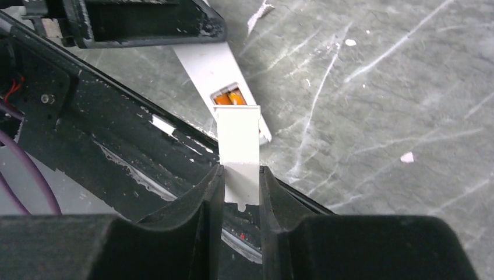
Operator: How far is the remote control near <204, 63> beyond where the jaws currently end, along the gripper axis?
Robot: Around 7.4 centimetres
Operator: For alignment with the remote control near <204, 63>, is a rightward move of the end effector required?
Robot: No
